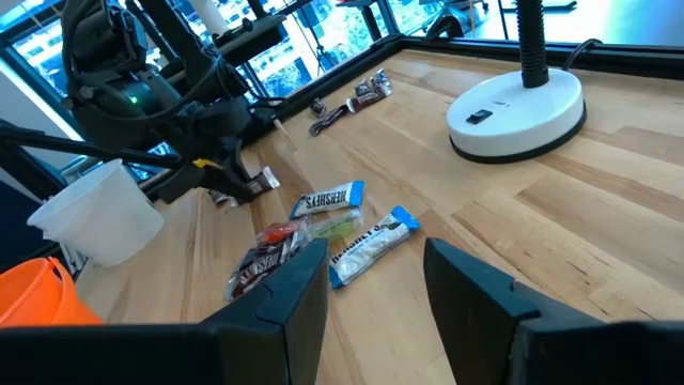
Depth comparison between the point at (473, 204) and the white basket at (97, 215): which is farther?
The white basket at (97, 215) is further.
Camera distance of the point at (357, 366)?
Estimated at 0.232 m.
From the point at (357, 366), how far is the white basket at (97, 215)?
Approximately 0.444 m.
What's the distance between the point at (352, 239) and the point at (473, 204)?
About 0.115 m apart.
What is the distance between the camera and the point at (300, 286)?
0.072 m.
